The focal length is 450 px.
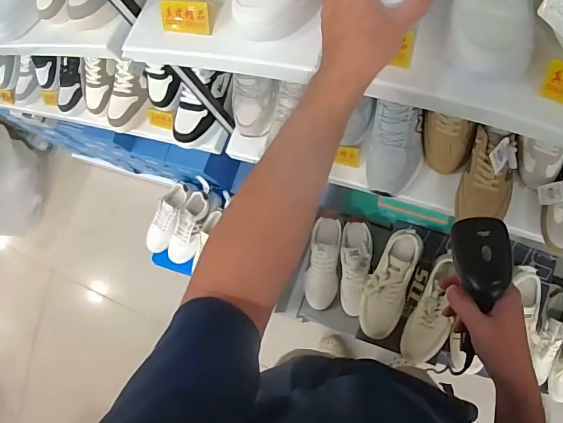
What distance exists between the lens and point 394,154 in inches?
30.18

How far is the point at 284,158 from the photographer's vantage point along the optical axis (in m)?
0.375

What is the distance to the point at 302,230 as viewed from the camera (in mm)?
397

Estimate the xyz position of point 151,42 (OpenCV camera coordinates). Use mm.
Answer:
(-175, -226, 549)

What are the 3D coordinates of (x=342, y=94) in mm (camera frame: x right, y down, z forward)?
(52, -102, 379)

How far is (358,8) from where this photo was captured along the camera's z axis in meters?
0.374

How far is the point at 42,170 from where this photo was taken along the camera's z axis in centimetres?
199.4

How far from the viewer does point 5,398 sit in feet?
5.800

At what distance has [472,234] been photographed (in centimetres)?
43.0

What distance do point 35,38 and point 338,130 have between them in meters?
0.563

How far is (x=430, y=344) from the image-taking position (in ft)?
3.137

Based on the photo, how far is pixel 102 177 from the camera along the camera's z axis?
190.6cm

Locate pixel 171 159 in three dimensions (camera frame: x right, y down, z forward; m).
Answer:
(-0.350, -0.167, 1.388)
